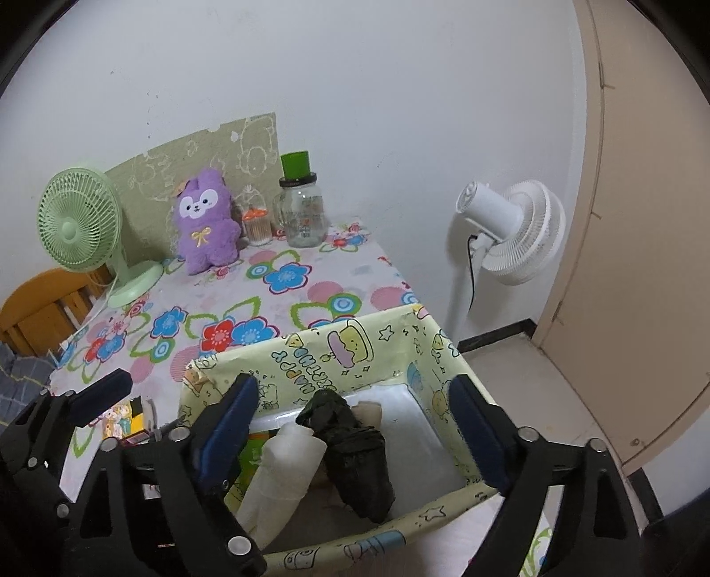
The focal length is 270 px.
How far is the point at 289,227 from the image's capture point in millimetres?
504

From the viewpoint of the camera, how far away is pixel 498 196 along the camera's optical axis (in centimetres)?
54.1

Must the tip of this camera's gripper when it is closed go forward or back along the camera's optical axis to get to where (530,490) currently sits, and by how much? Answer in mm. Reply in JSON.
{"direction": "back", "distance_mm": 85}

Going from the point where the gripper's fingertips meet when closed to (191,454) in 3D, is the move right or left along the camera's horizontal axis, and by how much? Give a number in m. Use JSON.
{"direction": "left", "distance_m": 0.050}

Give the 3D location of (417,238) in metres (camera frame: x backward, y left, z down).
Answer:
(-0.742, -0.183, -0.185)

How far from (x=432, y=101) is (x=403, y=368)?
2.075ft

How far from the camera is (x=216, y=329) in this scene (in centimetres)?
35.6

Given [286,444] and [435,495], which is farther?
[435,495]

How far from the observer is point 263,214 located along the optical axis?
491 millimetres

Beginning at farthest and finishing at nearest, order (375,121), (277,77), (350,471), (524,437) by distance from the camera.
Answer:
(375,121) > (277,77) > (350,471) > (524,437)

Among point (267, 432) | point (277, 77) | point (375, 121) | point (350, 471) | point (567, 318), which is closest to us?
point (350, 471)

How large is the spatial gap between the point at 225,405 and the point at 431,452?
0.600 feet

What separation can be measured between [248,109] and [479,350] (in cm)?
129.4

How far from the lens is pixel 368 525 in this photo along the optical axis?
0.515 ft

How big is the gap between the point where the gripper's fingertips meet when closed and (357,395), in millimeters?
129

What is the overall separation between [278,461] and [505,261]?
63.1 centimetres

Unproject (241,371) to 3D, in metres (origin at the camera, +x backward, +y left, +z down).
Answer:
(-0.195, 0.086, 0.052)

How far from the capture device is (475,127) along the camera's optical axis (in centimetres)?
56.7

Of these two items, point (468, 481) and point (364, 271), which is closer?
point (468, 481)

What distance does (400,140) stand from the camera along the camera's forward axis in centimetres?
56.8

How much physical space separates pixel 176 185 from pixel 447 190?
69.2cm

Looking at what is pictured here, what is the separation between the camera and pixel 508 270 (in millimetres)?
563

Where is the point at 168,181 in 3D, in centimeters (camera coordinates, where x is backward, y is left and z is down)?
(-48.4, 42.8, -28.5)

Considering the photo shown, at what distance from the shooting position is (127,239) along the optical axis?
0.521 m

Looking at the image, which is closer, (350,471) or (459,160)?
(350,471)

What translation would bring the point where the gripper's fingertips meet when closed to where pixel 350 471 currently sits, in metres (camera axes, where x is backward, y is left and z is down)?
(-0.028, 0.003, 0.074)

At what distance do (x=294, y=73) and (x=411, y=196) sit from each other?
1.394 feet
